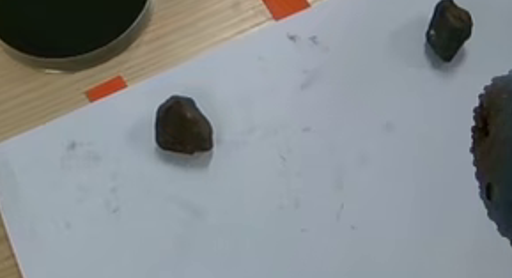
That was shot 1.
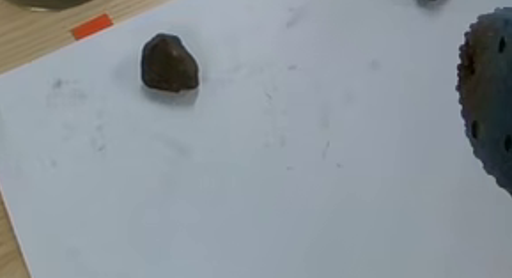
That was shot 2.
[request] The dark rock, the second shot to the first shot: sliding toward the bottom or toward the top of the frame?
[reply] toward the bottom
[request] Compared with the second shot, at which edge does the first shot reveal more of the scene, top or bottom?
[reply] top
